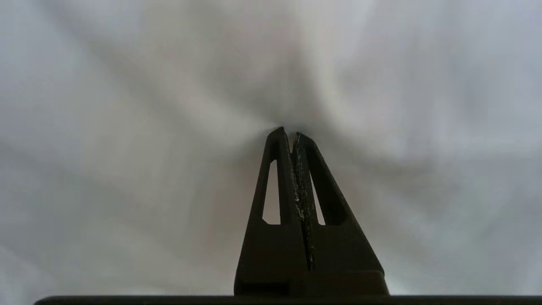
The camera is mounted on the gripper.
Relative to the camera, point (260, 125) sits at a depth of ten centimetres.
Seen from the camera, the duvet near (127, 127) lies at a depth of ten centimetres.
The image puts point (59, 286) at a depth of fifteen centimetres.
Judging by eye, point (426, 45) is eight centimetres from the camera.
